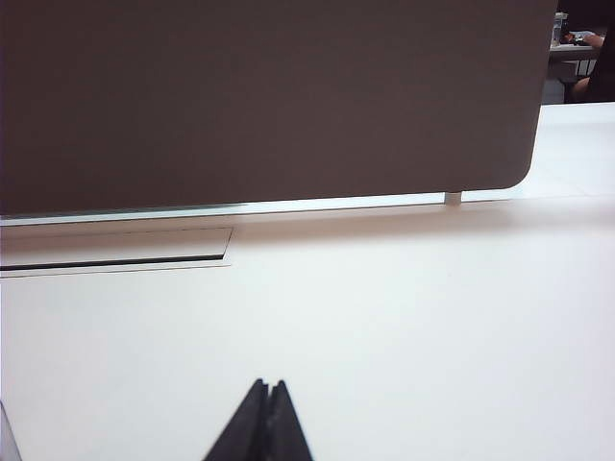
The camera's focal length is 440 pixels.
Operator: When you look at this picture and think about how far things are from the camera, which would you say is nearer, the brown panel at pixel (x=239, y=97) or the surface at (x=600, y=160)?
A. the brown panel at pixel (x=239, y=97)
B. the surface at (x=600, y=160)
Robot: A
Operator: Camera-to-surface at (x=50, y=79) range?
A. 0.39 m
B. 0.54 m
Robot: B
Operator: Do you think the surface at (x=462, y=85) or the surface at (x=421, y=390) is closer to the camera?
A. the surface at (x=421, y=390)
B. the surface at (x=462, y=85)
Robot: A
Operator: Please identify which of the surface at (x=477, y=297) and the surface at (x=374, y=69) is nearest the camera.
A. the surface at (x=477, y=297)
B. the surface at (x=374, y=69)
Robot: A
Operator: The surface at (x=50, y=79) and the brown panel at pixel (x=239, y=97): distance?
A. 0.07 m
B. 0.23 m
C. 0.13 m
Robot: B
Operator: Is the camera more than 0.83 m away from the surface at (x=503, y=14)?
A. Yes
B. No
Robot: B
